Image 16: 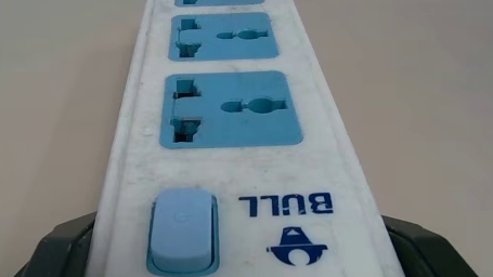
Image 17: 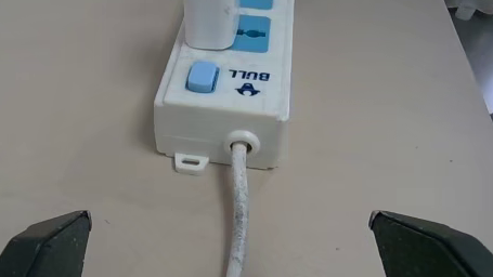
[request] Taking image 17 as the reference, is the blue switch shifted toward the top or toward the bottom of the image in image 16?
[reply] Toward the bottom.
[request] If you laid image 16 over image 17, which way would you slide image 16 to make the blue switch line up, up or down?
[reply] Up.
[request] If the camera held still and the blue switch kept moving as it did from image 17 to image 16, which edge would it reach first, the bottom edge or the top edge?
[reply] The bottom edge.
